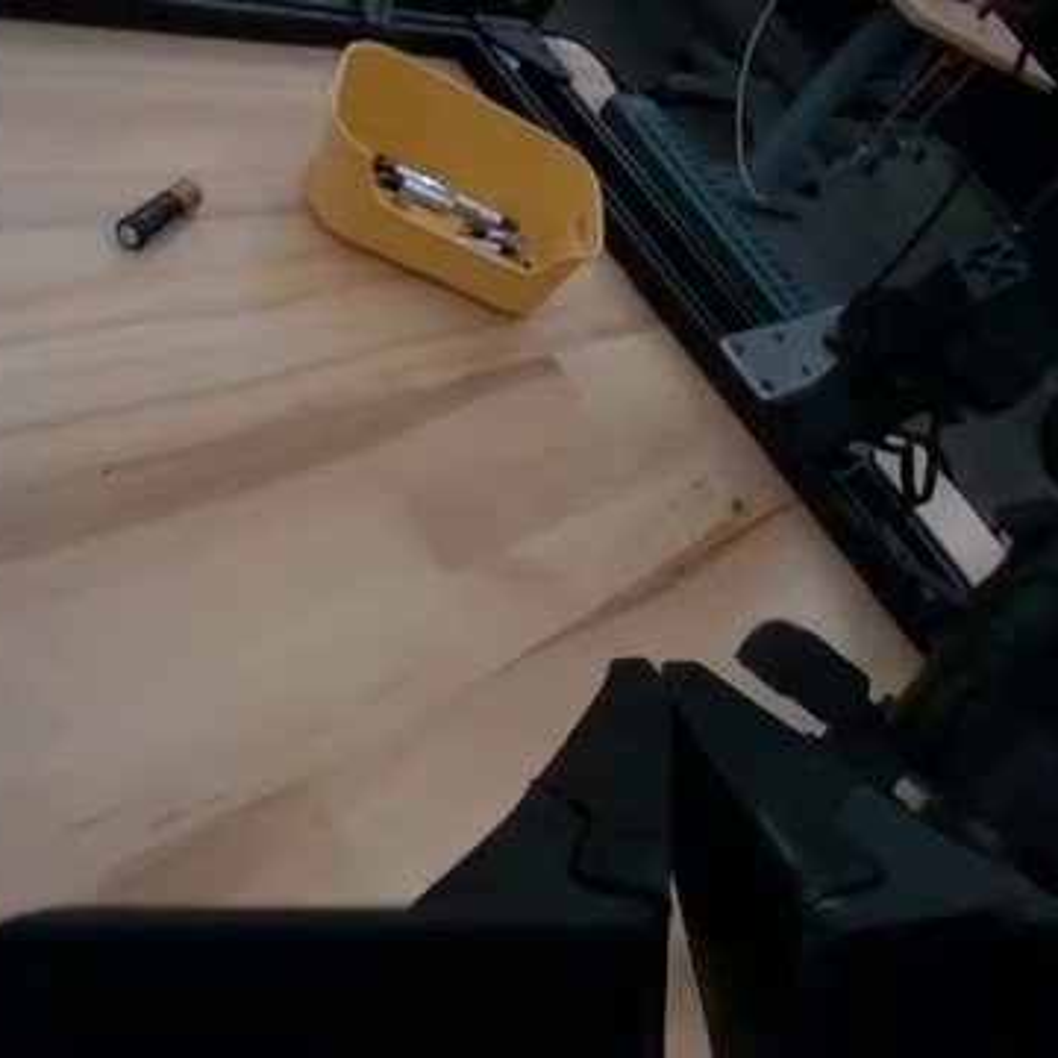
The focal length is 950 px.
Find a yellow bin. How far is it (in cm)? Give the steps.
Location: (412, 116)
Opposite edges: (331, 124), (591, 254)
Size in the image = √((591 - 331)² + (254 - 124)²) = 291 px
Actual size ≈ 15.2 cm
Distance from the camera = focal length × actual size / size in the image = 950 × 15.2 / 291 = 49.6 cm
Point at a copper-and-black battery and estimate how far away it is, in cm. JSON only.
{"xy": [177, 201], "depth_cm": 42.9}
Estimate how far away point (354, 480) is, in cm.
41.1
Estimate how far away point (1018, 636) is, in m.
0.381
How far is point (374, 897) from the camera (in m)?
0.319
